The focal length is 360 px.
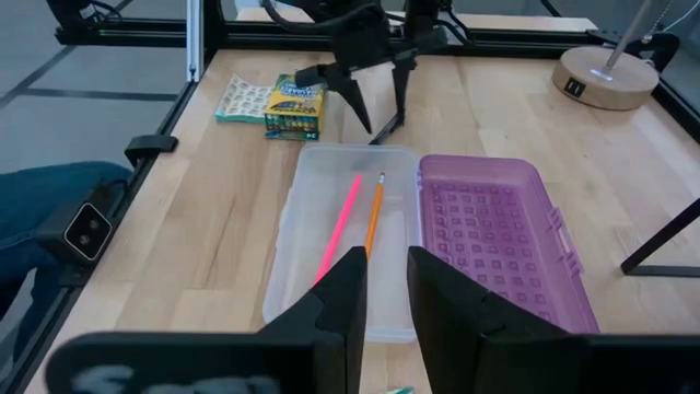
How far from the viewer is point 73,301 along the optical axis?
31.8cm

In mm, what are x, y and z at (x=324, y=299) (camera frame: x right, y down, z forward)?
(-5, 20, 70)

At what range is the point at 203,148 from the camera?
0.46 m

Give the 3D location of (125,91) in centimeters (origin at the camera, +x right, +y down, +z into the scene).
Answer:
(-126.4, -59.9, 196.3)

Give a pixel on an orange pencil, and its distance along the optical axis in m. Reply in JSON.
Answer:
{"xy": [374, 215], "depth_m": 0.381}

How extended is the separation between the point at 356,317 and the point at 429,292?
0.83 inches

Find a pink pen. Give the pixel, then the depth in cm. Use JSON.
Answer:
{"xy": [340, 228], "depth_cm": 37.2}

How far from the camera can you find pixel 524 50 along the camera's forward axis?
617mm

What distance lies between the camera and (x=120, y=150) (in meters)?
1.64

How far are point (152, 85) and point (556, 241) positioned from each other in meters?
2.24

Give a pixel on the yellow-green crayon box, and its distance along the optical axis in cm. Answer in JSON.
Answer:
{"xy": [292, 106], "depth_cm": 46.9}

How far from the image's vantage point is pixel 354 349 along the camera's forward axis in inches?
2.85

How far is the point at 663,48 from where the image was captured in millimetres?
600

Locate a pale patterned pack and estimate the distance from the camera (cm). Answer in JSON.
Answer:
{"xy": [237, 97], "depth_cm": 50.9}

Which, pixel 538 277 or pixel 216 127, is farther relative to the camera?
pixel 216 127

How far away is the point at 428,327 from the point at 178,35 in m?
0.70

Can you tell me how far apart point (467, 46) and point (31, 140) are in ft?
6.68

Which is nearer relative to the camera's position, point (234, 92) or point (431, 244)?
point (431, 244)

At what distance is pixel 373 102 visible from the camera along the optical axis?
529 millimetres

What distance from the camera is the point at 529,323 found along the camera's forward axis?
0.199ft

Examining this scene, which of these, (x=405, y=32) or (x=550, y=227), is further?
(x=405, y=32)
